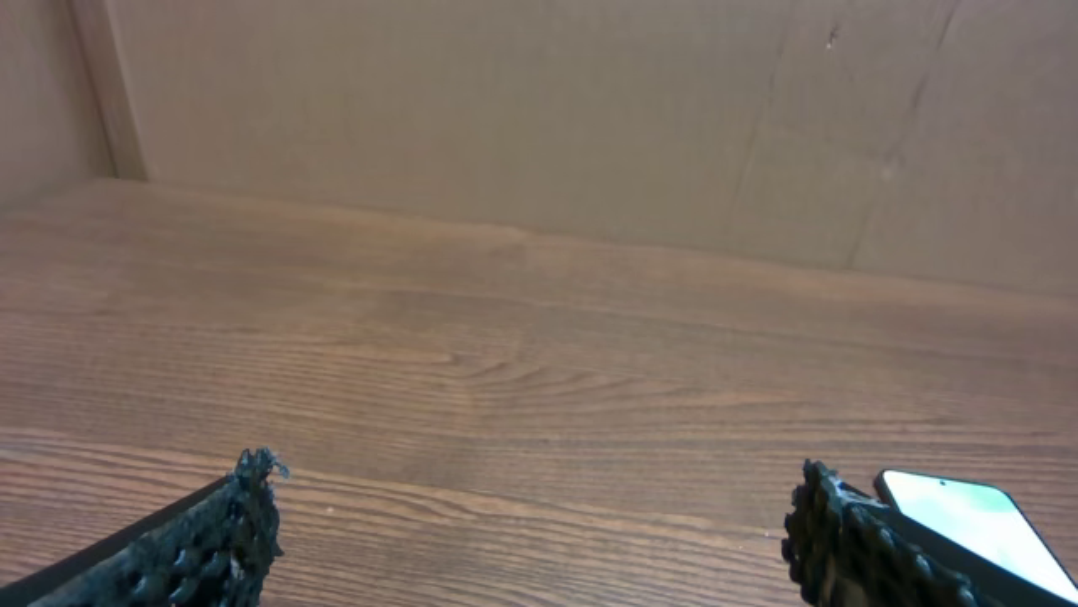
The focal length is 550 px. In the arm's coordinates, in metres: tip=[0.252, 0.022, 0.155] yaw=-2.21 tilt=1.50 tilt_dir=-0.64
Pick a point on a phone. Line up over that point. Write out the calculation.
Phone: pixel (967, 511)
Where the gripper would land: below the picture
Offset right in the picture ≈ 0.266 m
Offset up in the picture ≈ 0.147 m
Picture right, in the arm's axes = (cos(yaw), sin(yaw)) = (cos(-2.21), sin(-2.21)) = (-0.597, -0.803)
Picture up, in the arm's axes = (-sin(yaw), cos(yaw)) = (0.803, -0.597)
Move = offset right × picture right + offset up × picture up = 0.266 × (-0.597, -0.803) + 0.147 × (0.803, -0.597) = (-0.041, -0.301) m
Goal = tip + move = (0.252, 0.022) + (-0.041, -0.301) = (0.211, -0.279) m
Distance to move = √((-0.041)² + (-0.301)²) = 0.304 m
Lined up to begin with (within 0.02 m)? 0.304 ≥ 0.02, so no
